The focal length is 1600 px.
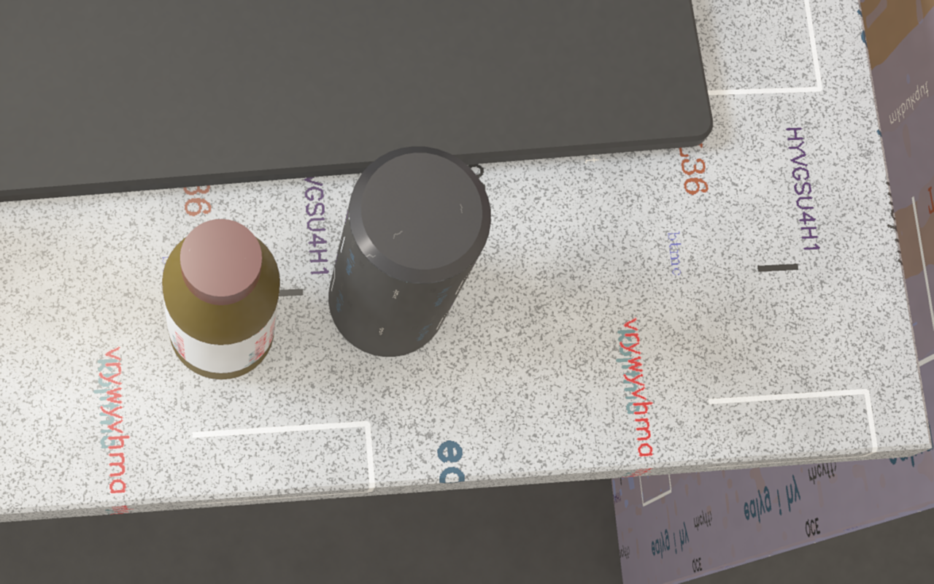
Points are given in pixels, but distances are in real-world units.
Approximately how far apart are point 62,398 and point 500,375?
0.191 metres

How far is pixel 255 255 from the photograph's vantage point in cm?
59.6

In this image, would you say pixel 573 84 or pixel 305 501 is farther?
pixel 305 501

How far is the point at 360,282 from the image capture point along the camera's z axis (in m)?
0.616

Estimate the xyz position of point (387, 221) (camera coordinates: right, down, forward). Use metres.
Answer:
(-0.029, -0.026, 0.585)

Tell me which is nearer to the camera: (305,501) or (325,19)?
(325,19)

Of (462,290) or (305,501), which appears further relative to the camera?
(305,501)

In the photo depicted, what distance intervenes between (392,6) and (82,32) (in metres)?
0.140

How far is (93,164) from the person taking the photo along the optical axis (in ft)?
2.299

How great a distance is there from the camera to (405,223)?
586 millimetres

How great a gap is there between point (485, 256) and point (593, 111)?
3.35 inches

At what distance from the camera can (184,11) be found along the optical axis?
72.5cm

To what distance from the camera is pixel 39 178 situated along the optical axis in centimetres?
69.6

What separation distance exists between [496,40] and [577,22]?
40 mm

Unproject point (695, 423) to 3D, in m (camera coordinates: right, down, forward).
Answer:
(0.103, 0.059, 0.723)

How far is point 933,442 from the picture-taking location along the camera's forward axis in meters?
0.878

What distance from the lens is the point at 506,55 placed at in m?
0.742

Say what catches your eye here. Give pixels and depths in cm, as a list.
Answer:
- can [406, 249]: 58.4 cm
